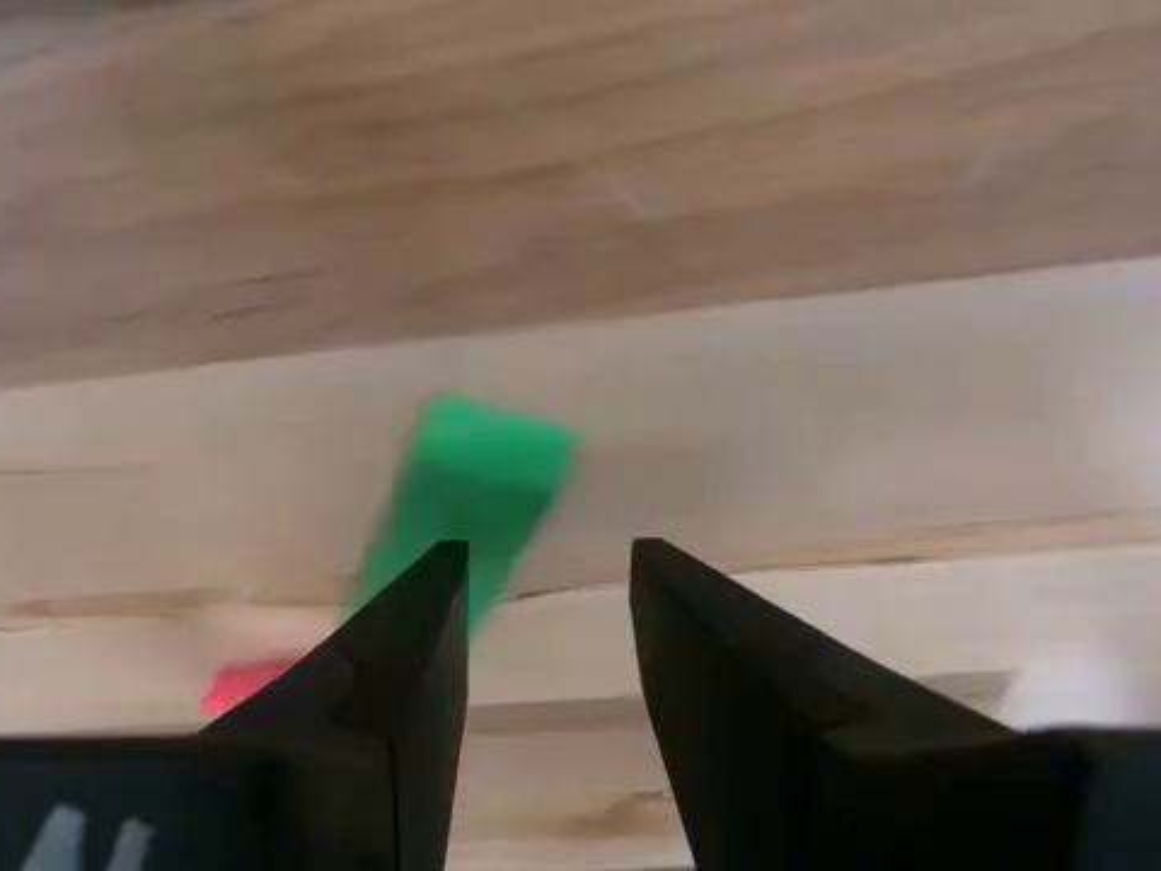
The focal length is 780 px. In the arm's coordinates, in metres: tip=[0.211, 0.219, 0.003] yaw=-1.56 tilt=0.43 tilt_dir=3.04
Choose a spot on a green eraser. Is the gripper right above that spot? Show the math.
Green eraser: pixel (470, 502)
Going straight down, the gripper lands at: (559, 504)
Gap right in the image ≈ -0.014 m
Gap up in the image ≈ 0.000 m
Image right, in the arm's axes = (cos(yaw), sin(yaw)) = (cos(-1.56), sin(-1.56)) = (0.011, -1.000)
Image up, in the arm's axes = (-sin(yaw), cos(yaw)) = (1.000, 0.011)
Move = gap right × image right + gap up × image up = -0.014 × (0.011, -1.000) + 0.000 × (1.000, 0.011) = (0.000, 0.014) m
Goal = tip + move = (0.211, 0.219) + (0.000, 0.014) = (0.211, 0.233) m
Distance to move = √(0.000² + 0.014²) = 0.014 m
Lined up (within 0.02 m)? 0.014 < 0.02, so yes
